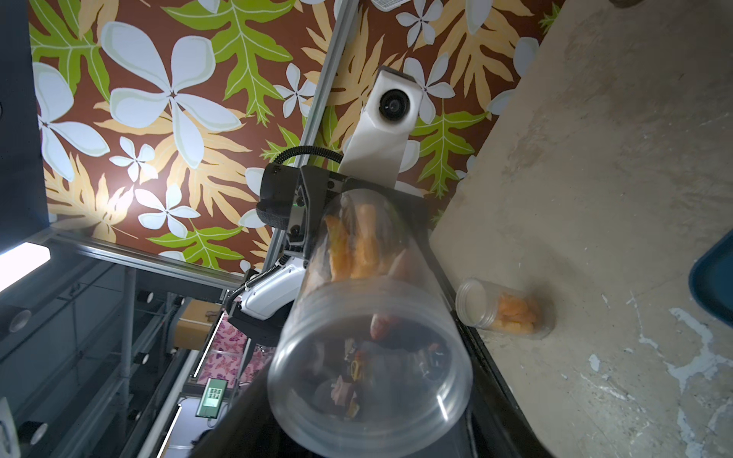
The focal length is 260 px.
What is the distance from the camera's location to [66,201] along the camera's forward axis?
62.4cm

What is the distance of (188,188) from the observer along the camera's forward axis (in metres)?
0.644

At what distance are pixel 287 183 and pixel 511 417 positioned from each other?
0.255 meters

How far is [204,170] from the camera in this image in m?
0.629

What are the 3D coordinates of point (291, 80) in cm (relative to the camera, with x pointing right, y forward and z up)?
(-16.2, 56.9, 30.4)

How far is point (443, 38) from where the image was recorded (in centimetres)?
57.5

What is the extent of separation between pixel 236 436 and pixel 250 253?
74.6 cm

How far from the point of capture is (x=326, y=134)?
63.0 cm

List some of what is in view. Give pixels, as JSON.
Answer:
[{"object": "jar", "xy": [368, 357]}]

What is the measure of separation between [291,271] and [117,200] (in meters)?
0.594

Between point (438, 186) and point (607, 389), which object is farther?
point (438, 186)

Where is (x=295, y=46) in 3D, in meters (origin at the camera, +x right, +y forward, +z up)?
(-0.146, 0.542, 0.357)

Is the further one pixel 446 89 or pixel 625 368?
pixel 446 89

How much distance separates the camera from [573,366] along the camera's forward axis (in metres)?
0.334

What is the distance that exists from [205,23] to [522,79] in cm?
67.4

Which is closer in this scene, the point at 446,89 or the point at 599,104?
the point at 599,104

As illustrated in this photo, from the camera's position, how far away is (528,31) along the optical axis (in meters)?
0.590

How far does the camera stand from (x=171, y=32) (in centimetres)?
50.7
